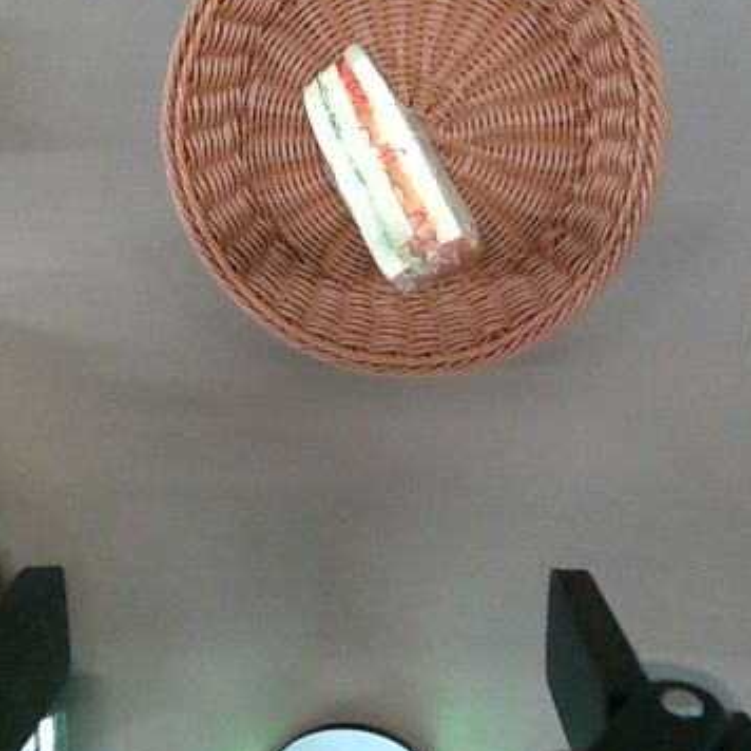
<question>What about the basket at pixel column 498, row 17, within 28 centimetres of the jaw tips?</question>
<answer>No</answer>
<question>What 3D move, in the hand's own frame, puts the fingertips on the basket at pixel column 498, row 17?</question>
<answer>Right by 8.9 centimetres, up by 17.6 centimetres, forward by 36.1 centimetres</answer>
